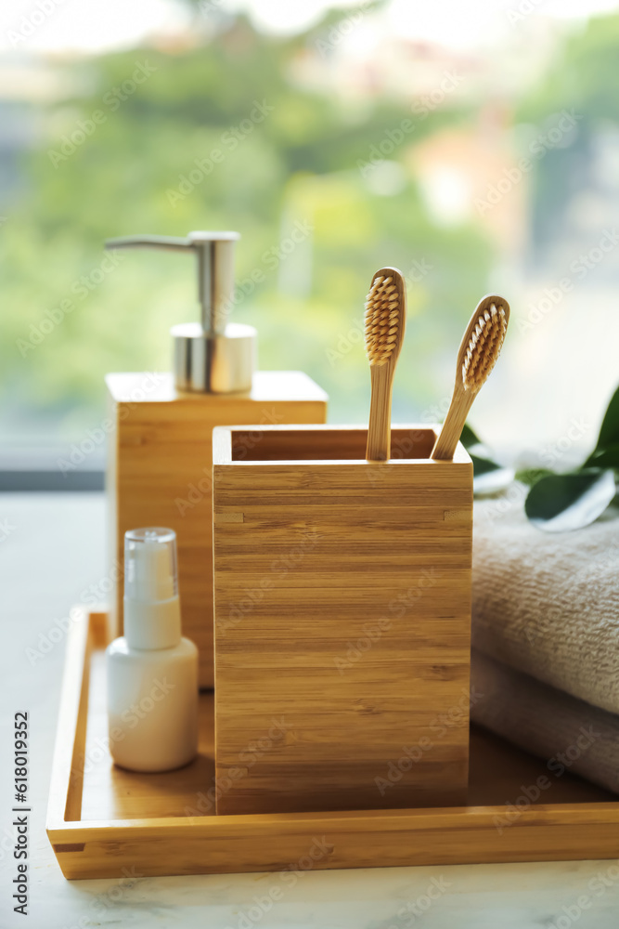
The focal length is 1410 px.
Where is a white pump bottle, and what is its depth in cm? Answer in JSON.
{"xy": [151, 662], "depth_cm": 44.5}
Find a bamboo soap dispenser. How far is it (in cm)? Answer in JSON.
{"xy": [187, 425], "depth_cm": 50.1}
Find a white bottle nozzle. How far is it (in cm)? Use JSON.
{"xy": [151, 588], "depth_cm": 44.4}
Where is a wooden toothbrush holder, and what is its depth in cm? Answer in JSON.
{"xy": [339, 621], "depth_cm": 41.2}
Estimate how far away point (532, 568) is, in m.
0.456
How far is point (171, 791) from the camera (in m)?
0.440
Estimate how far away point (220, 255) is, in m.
0.514
